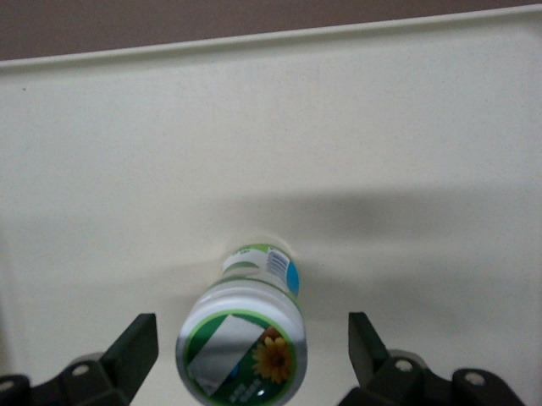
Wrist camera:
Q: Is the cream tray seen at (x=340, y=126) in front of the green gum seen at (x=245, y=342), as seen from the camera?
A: no
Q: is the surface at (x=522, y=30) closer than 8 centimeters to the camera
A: no
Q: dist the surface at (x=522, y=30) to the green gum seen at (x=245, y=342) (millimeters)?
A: around 224 millimeters
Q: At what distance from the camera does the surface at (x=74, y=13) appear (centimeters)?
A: around 19.6 centimeters
